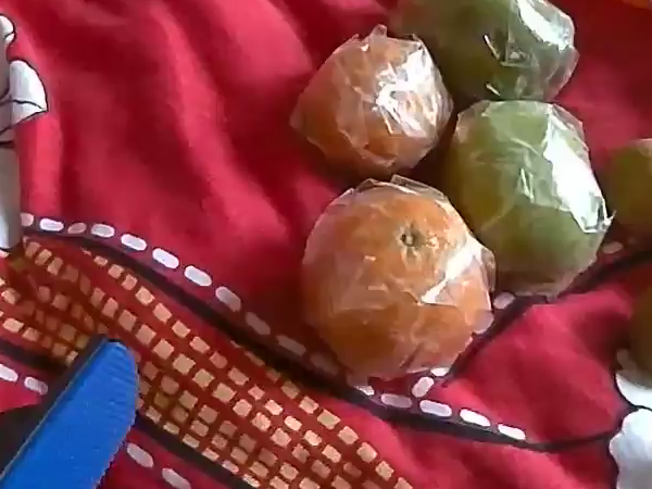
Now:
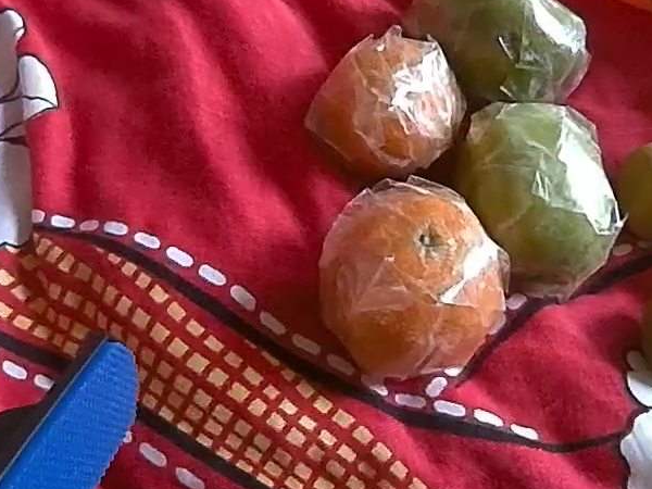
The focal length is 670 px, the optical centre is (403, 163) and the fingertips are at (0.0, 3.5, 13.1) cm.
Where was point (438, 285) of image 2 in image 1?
[419, 284]
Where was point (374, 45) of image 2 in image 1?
[358, 44]
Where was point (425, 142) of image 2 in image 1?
[410, 142]
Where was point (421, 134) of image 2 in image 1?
[405, 133]
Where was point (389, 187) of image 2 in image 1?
[372, 186]
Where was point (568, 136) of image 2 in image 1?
[554, 133]
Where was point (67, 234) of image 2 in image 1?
[56, 237]
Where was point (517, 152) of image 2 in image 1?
[503, 150]
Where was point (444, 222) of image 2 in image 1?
[427, 220]
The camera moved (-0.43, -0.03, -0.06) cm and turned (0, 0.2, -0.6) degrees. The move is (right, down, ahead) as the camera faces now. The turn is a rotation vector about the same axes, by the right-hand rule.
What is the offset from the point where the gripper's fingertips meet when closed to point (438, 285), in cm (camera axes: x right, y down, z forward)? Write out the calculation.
Same point in image 1: (419, 284)
Lens distortion: small
With the camera's turn undone = (419, 284) rotated by (0, -0.2, 0.6) degrees = (415, 284)
Shift in x = 415 - 438 = -23 px
Pixels from centre = 415 - 403 = 12 px
Depth = (focal length * move right - pixels from centre * move ahead) / shift = (670 * (-0.43) - 12 * (-0.06)) / (-23) = (-288.1 - (-0.72)) / (-23) = -287.38 / (-23) = 12.5 cm
Right of the camera = (x - centre x) * depth / focal length = (438 - 403) * 12.5 / 670 = 0.7 cm
Down from the camera = (y - centre y) * depth / focal length = (285 - 163) * 12.5 / 670 = 2.3 cm
Offset = (right, down, depth) - fingertips = (0.7, 2.3, 12.5) - (0.0, 3.5, 13.1) = (0.7, -1.2, -0.6) cm
Between the fingers? maybe
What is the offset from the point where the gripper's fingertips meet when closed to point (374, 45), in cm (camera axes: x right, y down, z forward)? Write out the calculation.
Same point in image 1: (358, 44)
Lens distortion: small
With the camera's turn undone = (358, 44) rotated by (0, -0.2, 0.6) degrees = (357, 43)
Shift in x = 357 - 374 = -17 px
Pixels from centre = 357 - 403 = -46 px
Depth = (focal length * move right - pixels from centre * move ahead) / shift = (670 * (-0.43) - (-46) * (-0.06)) / (-17) = (-288.1 - 2.76) / (-17) = -290.86 / (-17) = 17.1 cm
Right of the camera = (x - centre x) * depth / focal length = (374 - 403) * 17.1 / 670 = -0.7 cm
Down from the camera = (y - centre y) * depth / focal length = (45 - 163) * 17.1 / 670 = -3.0 cm
Offset = (right, down, depth) - fingertips = (-0.7, -3.0, 17.1) - (0.0, 3.5, 13.1) = (-0.7, -6.5, 4.0) cm
Between the fingers? no
